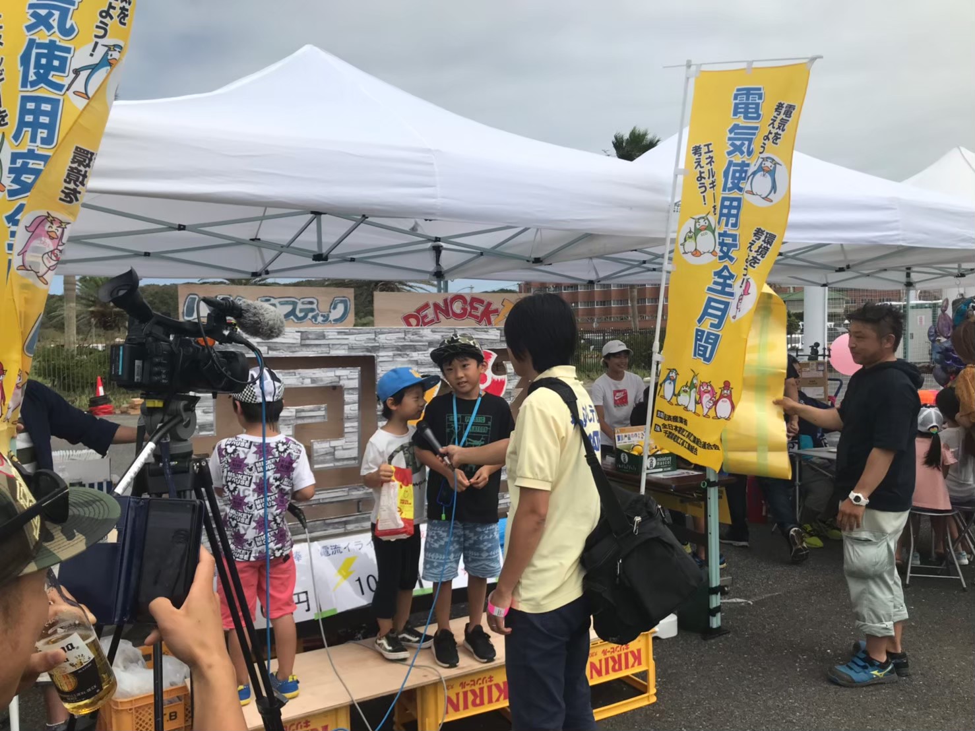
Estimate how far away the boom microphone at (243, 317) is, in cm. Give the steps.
Edge pixels: (201, 299), (284, 323)
Real size parallel to the image plane ≈ 24.6 cm
Apparent size = √((284 − 201)² + (323 − 299)²) = 86 px
Focal length ≈ 650 px
Distance from the camera = focal length × real size ÷ apparent size = 650 × 24.6 ÷ 86 = 185.9 cm
